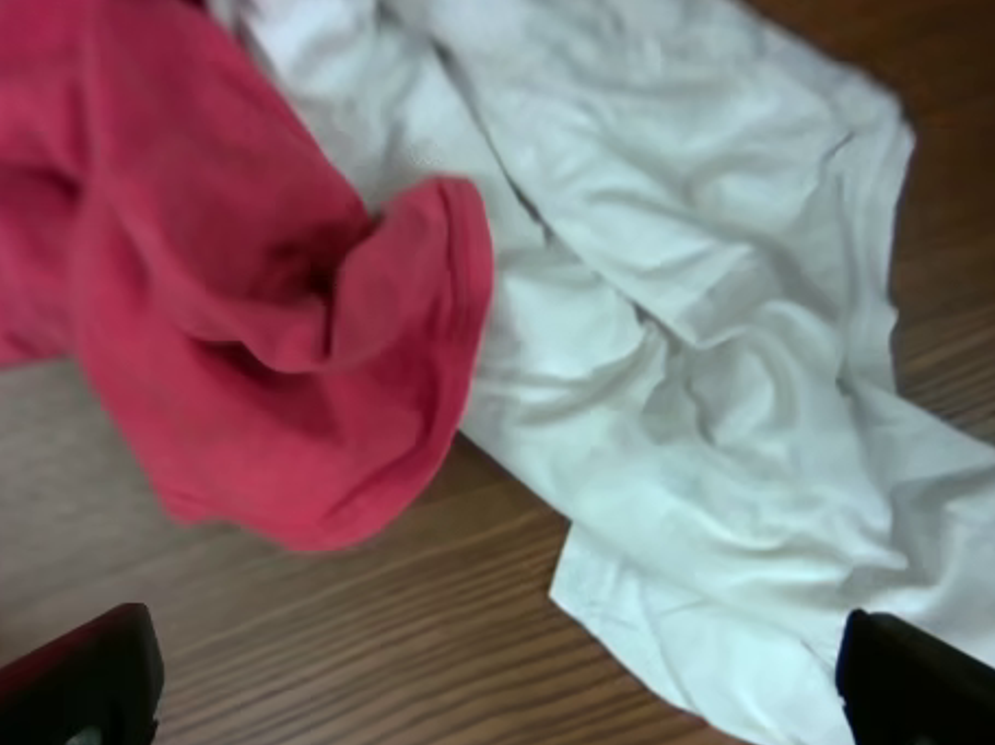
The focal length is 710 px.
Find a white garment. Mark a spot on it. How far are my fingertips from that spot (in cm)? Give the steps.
Where the fingertips would meet: pixel (512, 642), depth ≈ 9.5 cm
White garment: pixel (779, 503), depth ≈ 26.8 cm
Forward = object depth - fingertip depth = 26.8 - 9.5 = 17.3 cm
Right of the fingertips ≈ 10.1 cm
Down from the fingertips ≈ 1.1 cm
Straight-line distance = √(forward² + right² + down²) = √(17.3² + 10.1² + 1.1²) = 20.1 cm
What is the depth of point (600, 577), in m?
0.269
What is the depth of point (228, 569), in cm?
26.4
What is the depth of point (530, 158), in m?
0.256
